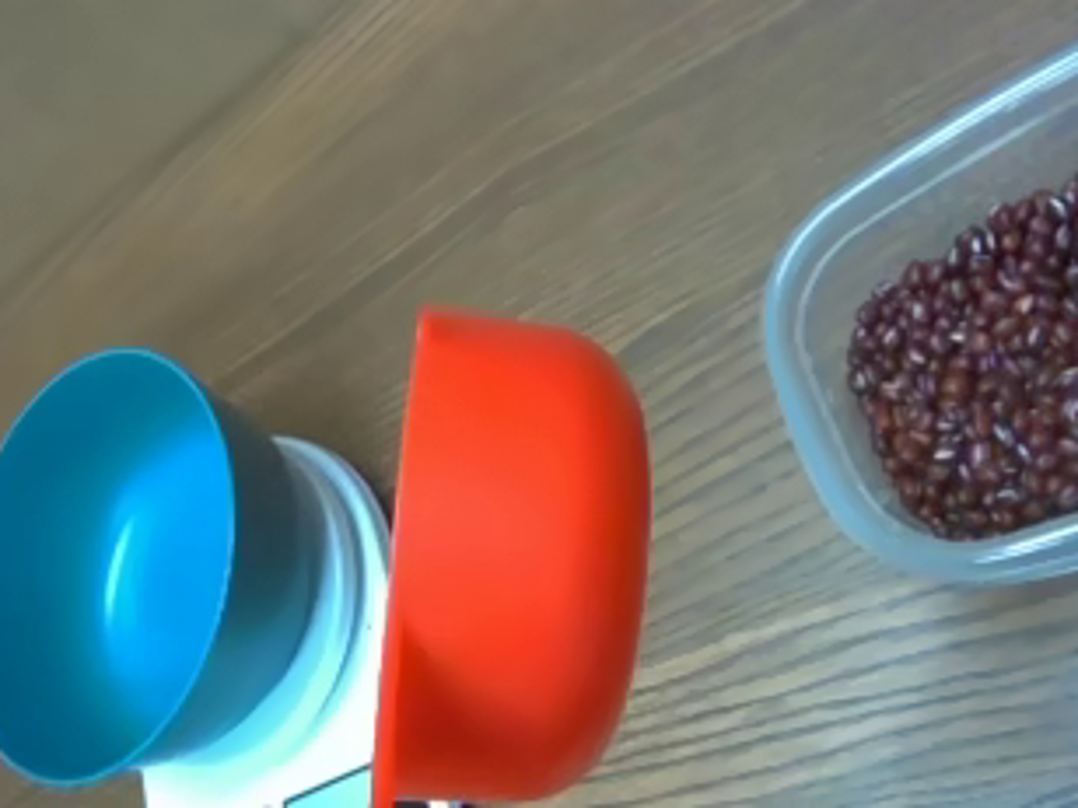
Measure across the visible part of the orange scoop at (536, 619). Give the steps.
True size ≈ 2.2 cm
Edges: (390, 607), (638, 628)
Size in pixels = √((638 - 390)² + (628 - 607)²) = 249 px
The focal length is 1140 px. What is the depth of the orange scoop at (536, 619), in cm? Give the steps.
Depth = focal length · true size / size in pixels = 1140 · 2.2 / 249 = 10.1 cm
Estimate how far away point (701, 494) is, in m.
0.40
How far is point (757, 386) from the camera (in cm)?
39.2
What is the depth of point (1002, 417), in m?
0.30
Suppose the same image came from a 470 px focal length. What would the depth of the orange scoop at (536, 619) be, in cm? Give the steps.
Depth = focal length · true size / size in pixels = 470 · 2.2 / 249 = 4.2 cm
